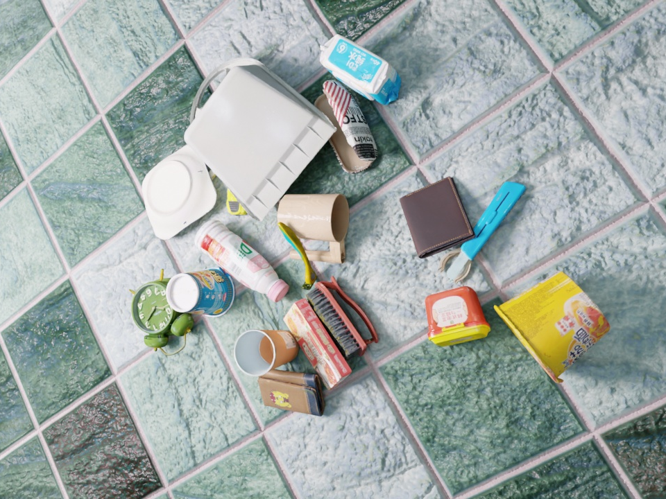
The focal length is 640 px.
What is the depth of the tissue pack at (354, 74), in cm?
108.5
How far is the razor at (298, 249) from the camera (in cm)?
110.6
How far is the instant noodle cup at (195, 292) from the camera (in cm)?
118.6
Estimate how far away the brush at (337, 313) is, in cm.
109.9
